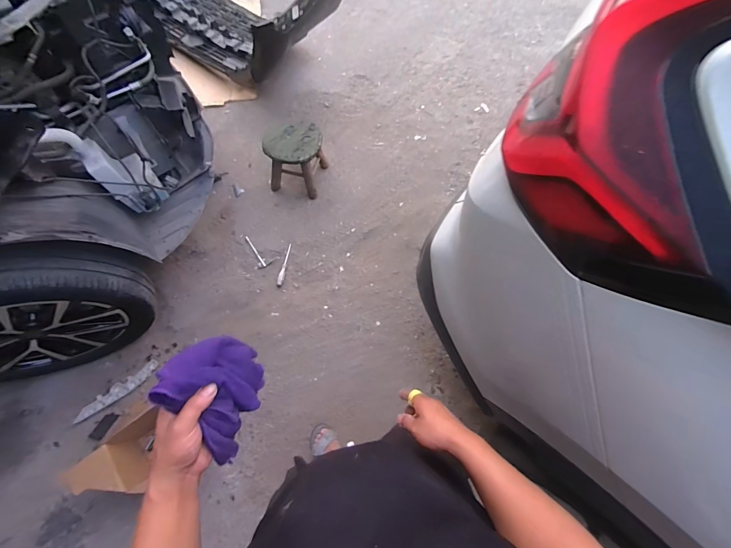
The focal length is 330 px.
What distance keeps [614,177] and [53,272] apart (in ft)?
4.251

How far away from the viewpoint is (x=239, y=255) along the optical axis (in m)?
1.648

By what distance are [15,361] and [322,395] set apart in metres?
1.114

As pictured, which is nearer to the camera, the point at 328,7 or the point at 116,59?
the point at 116,59

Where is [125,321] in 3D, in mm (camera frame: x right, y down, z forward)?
(-945, 187, 1300)

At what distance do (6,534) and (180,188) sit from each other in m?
1.417

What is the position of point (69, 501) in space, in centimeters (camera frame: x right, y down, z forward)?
(-109.4, 84.2, 122.1)

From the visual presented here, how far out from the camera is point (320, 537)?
281 mm

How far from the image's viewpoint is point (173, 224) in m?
1.351

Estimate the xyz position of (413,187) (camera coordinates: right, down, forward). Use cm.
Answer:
(27.0, -48.1, 184.7)

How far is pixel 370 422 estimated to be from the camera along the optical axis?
1.318 metres

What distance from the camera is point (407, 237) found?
1.678 meters

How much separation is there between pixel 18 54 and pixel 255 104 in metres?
1.189

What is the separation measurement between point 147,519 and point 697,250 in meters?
0.634

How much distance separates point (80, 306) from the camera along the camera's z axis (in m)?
1.086

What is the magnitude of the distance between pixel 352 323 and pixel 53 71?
4.479 feet

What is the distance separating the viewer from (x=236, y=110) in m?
2.060

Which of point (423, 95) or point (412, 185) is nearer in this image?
point (412, 185)

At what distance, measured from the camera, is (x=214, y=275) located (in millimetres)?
1610

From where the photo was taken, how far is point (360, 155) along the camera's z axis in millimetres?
1922

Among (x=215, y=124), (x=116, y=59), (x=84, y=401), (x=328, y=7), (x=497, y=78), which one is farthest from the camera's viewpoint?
(x=497, y=78)

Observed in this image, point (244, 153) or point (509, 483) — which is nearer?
point (509, 483)

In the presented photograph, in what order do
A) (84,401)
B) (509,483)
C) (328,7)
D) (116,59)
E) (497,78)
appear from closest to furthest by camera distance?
(509,483) < (116,59) < (84,401) < (328,7) < (497,78)
